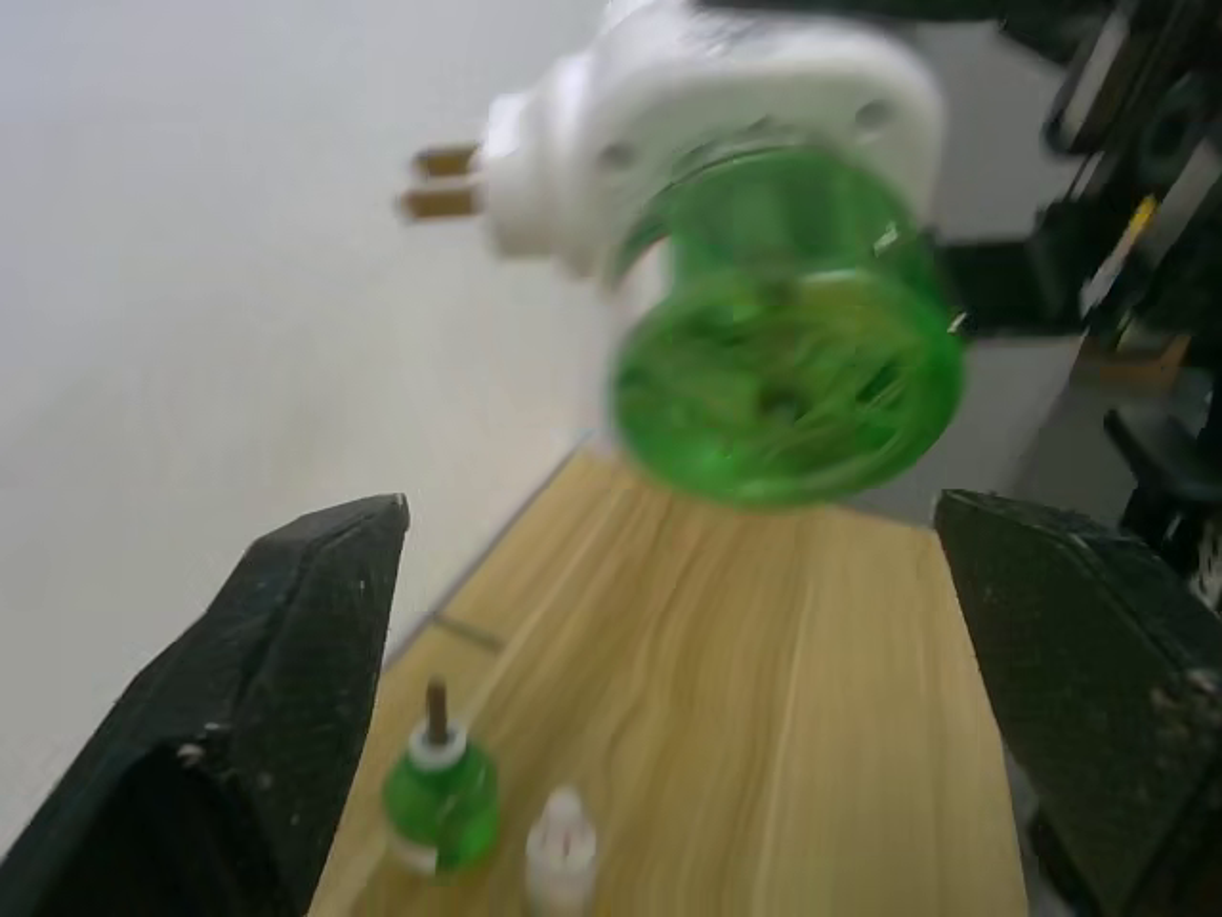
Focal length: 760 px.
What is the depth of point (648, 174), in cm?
10.7
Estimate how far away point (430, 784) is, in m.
0.265
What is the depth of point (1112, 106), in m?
0.124
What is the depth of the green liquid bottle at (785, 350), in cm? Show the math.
True size ≈ 4.8 cm
Opposite edges: (785, 149), (785, 505)
Size in pixels = 505 − 149 = 356 px
Distance = focal length × true size ÷ size in pixels = 760 × 4.8 ÷ 356 = 10.2 cm
